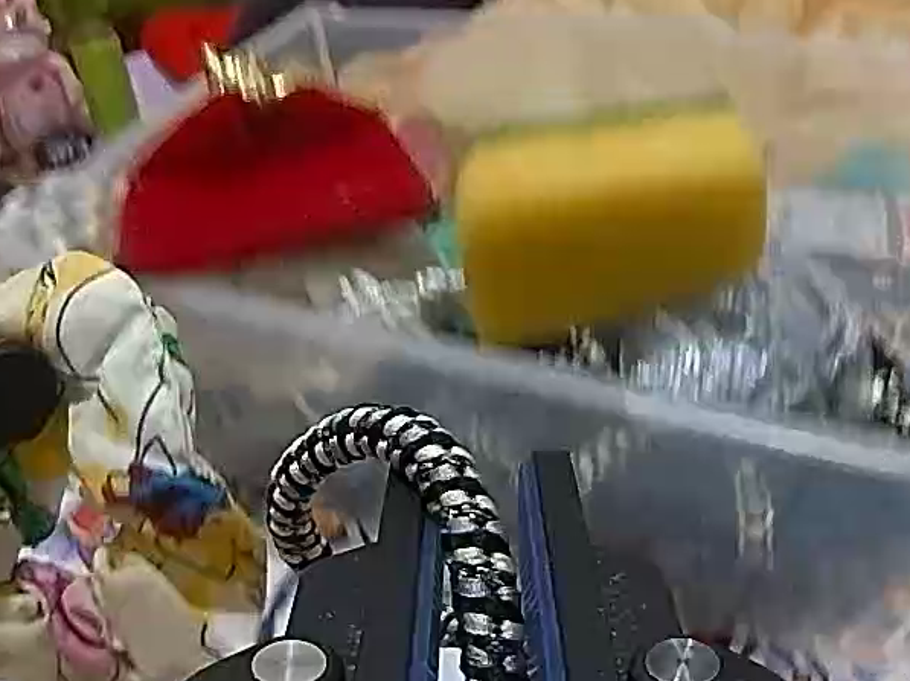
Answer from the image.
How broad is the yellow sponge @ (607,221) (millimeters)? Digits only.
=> 43
